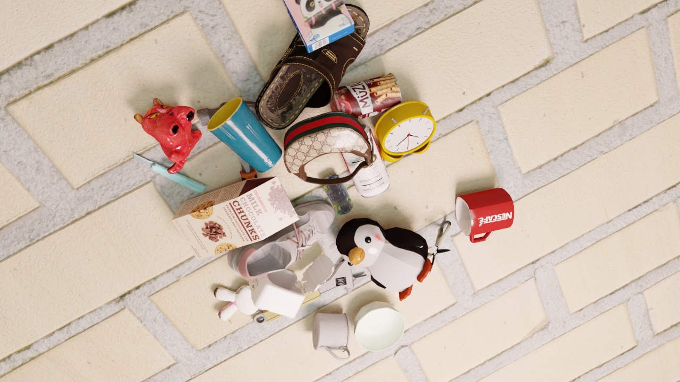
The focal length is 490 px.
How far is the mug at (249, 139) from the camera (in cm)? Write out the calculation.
Edge pixels: (219, 108), (273, 166)
Physical size across the view ~ 13.8 cm
Size in pixels = sqrt((273 - 219)**2 + (166 - 108)**2) = 79 px
Depth = focal length * physical size / size in pixels = 490 * 13.8 / 79 = 85.6 cm
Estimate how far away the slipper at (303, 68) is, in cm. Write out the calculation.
Edge pixels: (351, 4), (275, 129)
Physical size across the view ~ 25.4 cm
Size in pixels = sqrt((351 - 275)**2 + (129 - 4)**2) = 146 px
Depth = focal length * physical size / size in pixels = 490 * 25.4 / 146 = 85.2 cm
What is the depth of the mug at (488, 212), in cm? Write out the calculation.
Edge pixels: (455, 215), (514, 215)
Physical size across the view ~ 12.7 cm
Size in pixels = 514 - 455 = 59 px
Depth = focal length * physical size / size in pixels = 490 * 12.7 / 59 = 105.5 cm
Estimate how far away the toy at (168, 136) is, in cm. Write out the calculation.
Edge pixels: (154, 99), (189, 154)
Physical size across the view ~ 11.7 cm
Size in pixels = sqrt((189 - 154)**2 + (154 - 99)**2) = 65 px
Depth = focal length * physical size / size in pixels = 490 * 11.7 / 65 = 88.2 cm
